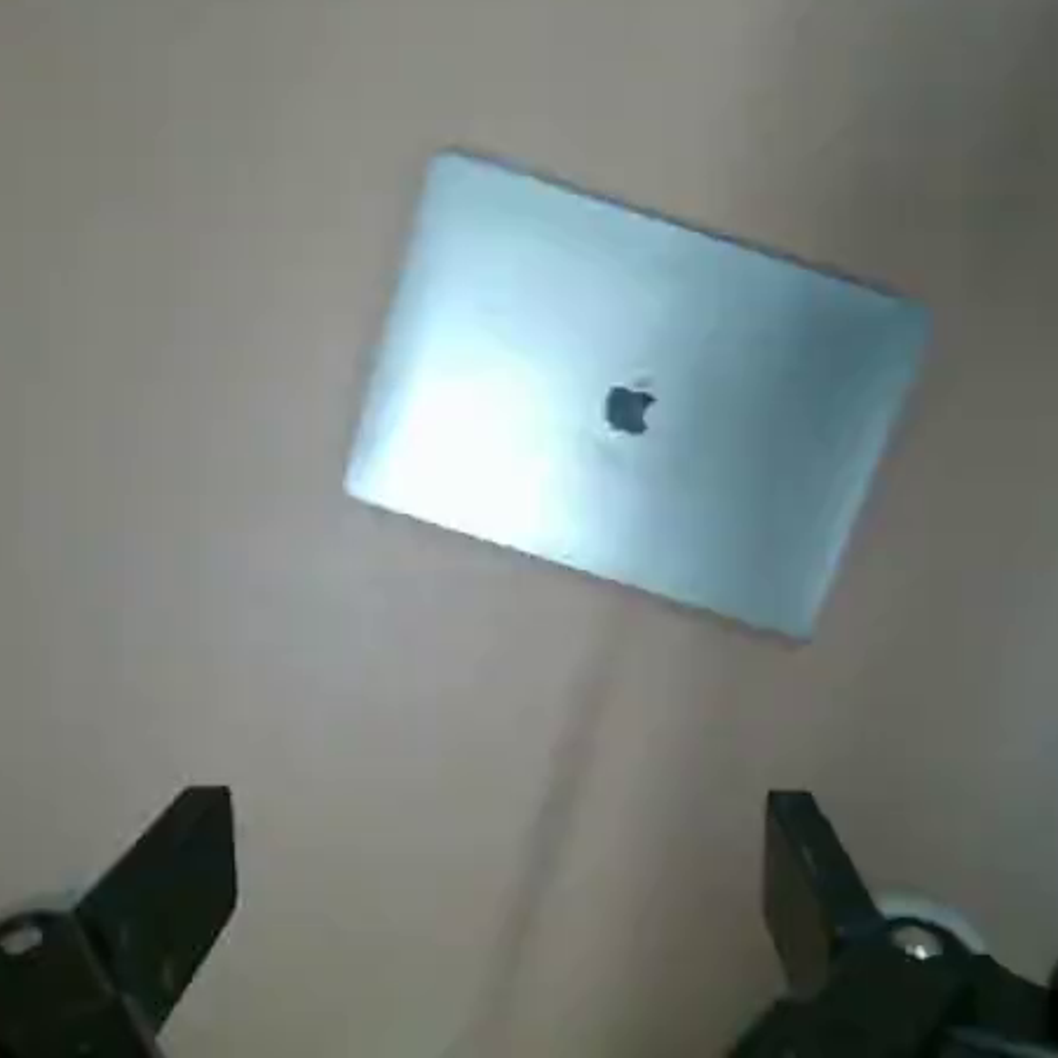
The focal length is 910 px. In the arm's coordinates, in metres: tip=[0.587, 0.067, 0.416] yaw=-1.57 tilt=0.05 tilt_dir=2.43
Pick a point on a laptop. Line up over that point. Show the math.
Laptop: pixel (636, 421)
Going straight down, the gripper lands at: (573, 480)
Offset right in the picture ≈ 0.039 m
Offset up in the picture ≈ 0.036 m
Picture right, in the arm's axes = (cos(yaw), sin(yaw)) = (cos(-1.57), sin(-1.57)) = (0.001, -1.000)
Picture up, in the arm's axes = (-sin(yaw), cos(yaw)) = (1.000, 0.001)
Move = offset right · picture right + offset up · picture up = 0.039 · (0.001, -1.000) + 0.036 · (1.000, 0.001) = (0.036, -0.039) m
Target = tip + move = (0.587, 0.067) + (0.036, -0.039) = (0.623, 0.028) m
Length of the move = √(0.036² + (-0.039)²) = 0.053 m
Lined up before the move (within 0.02 m)? 0.053 ≥ 0.02, so no
